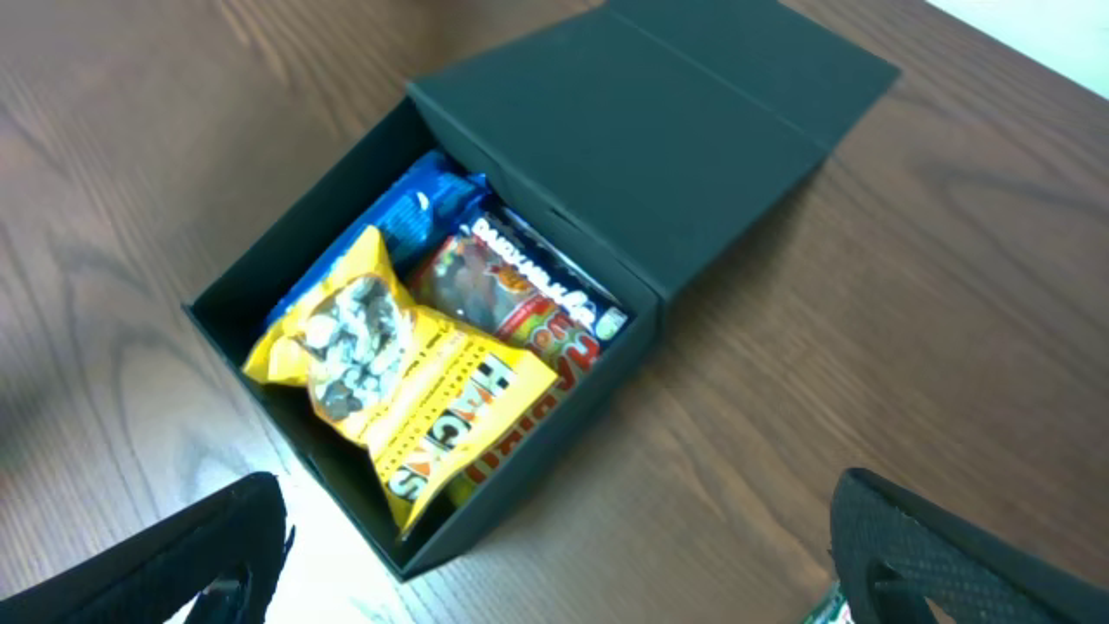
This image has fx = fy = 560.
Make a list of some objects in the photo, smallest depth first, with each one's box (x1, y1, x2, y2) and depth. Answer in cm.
1. yellow snack bag: [243, 227, 556, 536], 29.9 cm
2. black box: [187, 0, 896, 579], 33.6 cm
3. blue snack package: [265, 149, 492, 326], 34.5 cm
4. red snack package: [407, 234, 601, 504], 34.9 cm

